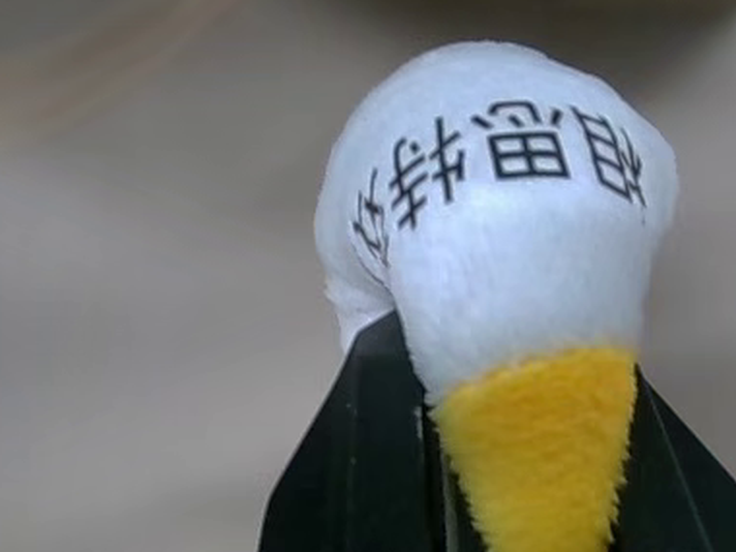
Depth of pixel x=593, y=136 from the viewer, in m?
Around 0.072 m.

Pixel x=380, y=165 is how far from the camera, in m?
Close to 0.081 m.

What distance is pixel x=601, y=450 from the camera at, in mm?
The depth is 61 mm.

